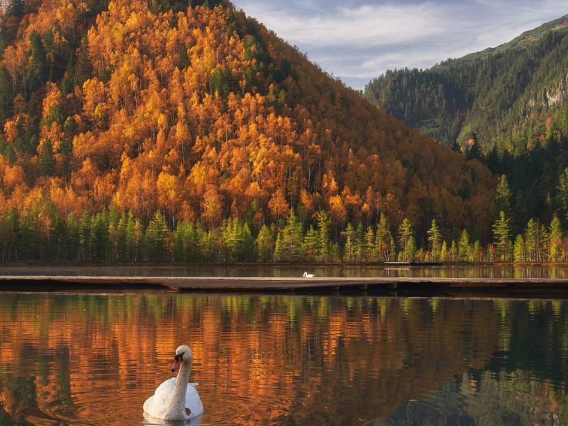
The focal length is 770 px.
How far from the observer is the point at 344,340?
27.5m

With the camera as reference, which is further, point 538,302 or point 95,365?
point 538,302

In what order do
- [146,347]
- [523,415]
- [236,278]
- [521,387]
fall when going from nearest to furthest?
[523,415] < [521,387] < [146,347] < [236,278]

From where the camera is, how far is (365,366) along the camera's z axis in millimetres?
21650

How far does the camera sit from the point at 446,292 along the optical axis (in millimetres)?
48669

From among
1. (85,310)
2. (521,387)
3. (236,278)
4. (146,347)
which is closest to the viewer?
(521,387)

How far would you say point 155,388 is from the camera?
18484mm

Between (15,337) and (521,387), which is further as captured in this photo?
(15,337)

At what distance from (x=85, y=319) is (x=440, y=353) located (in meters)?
16.6

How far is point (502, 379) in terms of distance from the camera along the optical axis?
2025 centimetres

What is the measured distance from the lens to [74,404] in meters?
16.3

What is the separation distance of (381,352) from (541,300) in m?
25.5

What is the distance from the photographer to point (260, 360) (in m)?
22.7

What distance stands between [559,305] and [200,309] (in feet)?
65.5

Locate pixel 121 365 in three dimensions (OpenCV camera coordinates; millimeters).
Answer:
(-4555, 4298, 21472)

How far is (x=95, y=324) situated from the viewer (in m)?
31.6

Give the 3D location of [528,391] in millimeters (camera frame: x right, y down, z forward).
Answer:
(5885, 4303, 18696)

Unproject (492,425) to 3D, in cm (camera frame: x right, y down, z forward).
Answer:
(415, 425, 1548)

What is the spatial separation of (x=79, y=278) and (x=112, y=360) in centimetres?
3101

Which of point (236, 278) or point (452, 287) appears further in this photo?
point (236, 278)

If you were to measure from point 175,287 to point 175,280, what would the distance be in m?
3.46

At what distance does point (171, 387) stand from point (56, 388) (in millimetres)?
4028

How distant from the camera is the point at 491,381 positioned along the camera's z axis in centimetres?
1990
